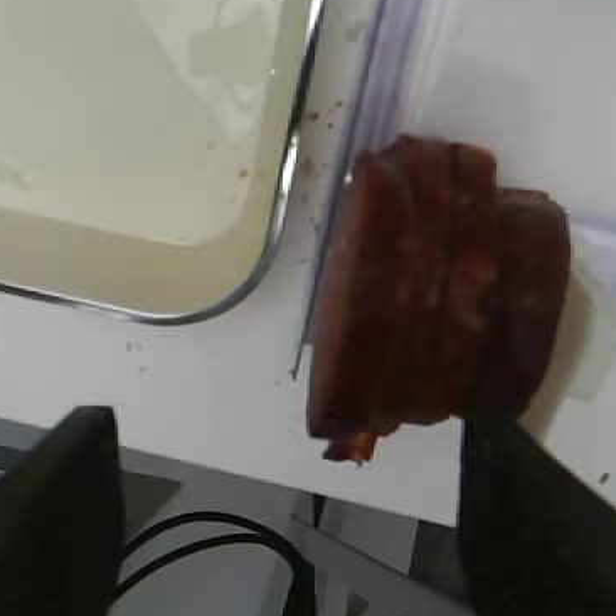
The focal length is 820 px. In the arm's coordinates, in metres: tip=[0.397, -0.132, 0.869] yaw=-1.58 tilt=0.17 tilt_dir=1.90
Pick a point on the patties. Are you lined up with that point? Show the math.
Patties: pixel (440, 298)
Spot straight below the gripper: (321, 346)
Gap right in the image ≈ 0.021 m
Gap up in the image ≈ 0.010 m
Image right, in the arm's axes = (cos(yaw), sin(yaw)) = (cos(-1.58), sin(-1.58)) = (-0.009, -1.000)
Image up, in the arm's axes = (-sin(yaw), cos(yaw)) = (1.000, -0.009)
Move = gap right * image right + gap up * image up = 0.021 * (-0.009, -1.000) + 0.010 * (1.000, -0.009) = (0.010, -0.021) m
Target = tip + move = (0.397, -0.132) + (0.010, -0.021) = (0.407, -0.153) m
Length of the move = sqrt(0.010^2 + (-0.021)^2) = 0.023 m
Lined up (within 0.02 m)? 0.023 >= 0.02, so no
